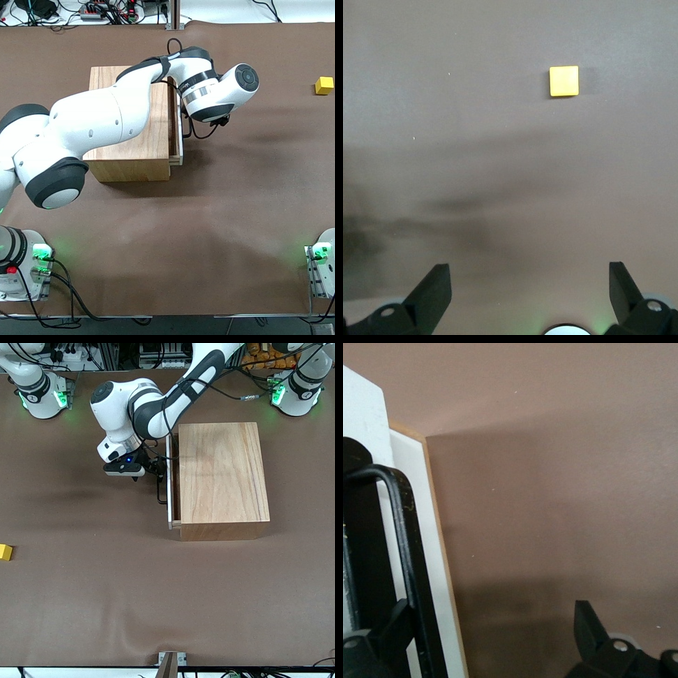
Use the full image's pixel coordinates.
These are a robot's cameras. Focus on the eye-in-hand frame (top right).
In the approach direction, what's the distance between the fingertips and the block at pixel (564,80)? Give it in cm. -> ~34.9 cm.
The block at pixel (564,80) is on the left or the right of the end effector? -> Right.
